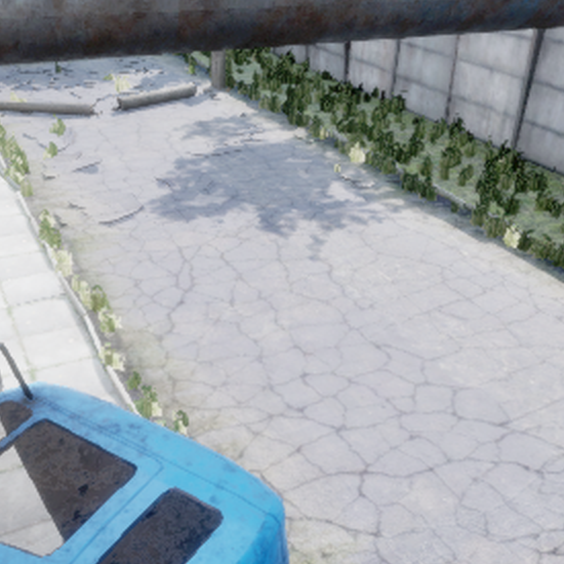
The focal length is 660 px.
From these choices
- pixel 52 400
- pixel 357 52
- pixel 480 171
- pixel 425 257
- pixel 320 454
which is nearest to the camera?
pixel 52 400

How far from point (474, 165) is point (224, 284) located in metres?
9.28

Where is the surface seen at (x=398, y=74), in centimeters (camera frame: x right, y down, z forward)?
(375, -641, 2313)

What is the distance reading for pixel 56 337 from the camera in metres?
10.2

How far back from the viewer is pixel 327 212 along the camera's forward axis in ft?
49.6

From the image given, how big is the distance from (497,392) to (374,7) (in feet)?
21.3

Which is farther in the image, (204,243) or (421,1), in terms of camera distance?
(204,243)

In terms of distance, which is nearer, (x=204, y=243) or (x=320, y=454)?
(x=320, y=454)

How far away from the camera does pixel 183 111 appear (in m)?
22.1

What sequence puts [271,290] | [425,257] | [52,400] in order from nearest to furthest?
[52,400] → [271,290] → [425,257]

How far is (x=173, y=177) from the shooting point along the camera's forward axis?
1659 cm

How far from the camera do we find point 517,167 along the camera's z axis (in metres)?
17.8

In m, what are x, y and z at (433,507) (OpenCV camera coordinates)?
(1.75, 2.61, 7.25)

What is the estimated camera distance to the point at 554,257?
507 inches

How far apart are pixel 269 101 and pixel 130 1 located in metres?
19.4

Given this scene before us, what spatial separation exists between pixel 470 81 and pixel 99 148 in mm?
10508

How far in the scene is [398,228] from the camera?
1442 cm

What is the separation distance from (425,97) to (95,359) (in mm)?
15830

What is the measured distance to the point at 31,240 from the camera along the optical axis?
43.6 ft

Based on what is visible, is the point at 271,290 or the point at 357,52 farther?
the point at 357,52

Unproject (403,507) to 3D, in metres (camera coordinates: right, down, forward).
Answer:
(1.40, 2.61, 7.23)

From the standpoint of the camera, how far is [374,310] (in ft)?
37.0

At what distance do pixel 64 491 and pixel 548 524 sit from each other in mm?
5464
